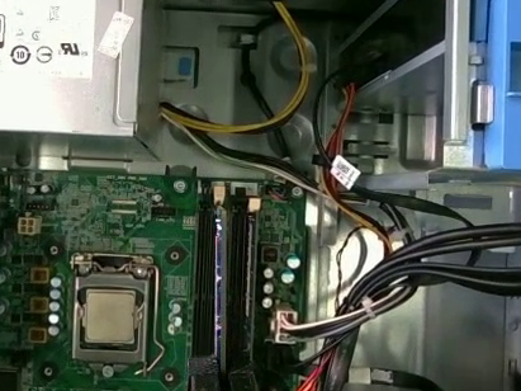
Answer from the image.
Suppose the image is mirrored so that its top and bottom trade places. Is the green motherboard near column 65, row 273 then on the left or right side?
Left.
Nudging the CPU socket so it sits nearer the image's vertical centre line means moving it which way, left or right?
Right.
